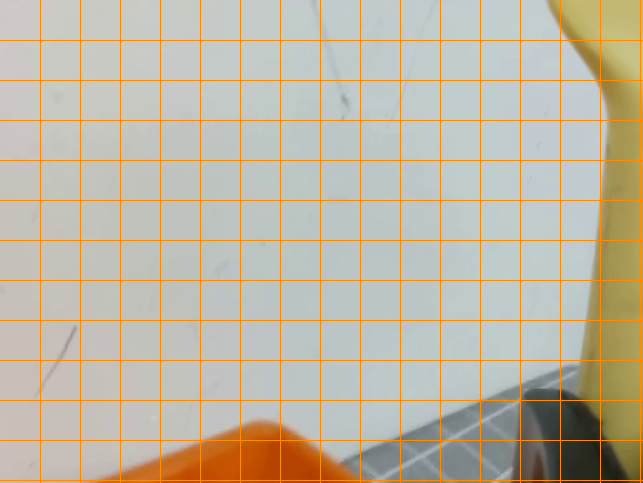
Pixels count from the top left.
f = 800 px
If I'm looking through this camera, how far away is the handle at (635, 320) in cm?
11.0
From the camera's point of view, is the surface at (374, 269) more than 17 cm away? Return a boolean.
true
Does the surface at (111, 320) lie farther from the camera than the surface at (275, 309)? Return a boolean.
false
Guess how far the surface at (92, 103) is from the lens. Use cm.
24.9
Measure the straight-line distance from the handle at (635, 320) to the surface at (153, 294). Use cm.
22.5
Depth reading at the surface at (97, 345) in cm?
29.8
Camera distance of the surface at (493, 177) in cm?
47.2
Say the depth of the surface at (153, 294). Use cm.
30.8
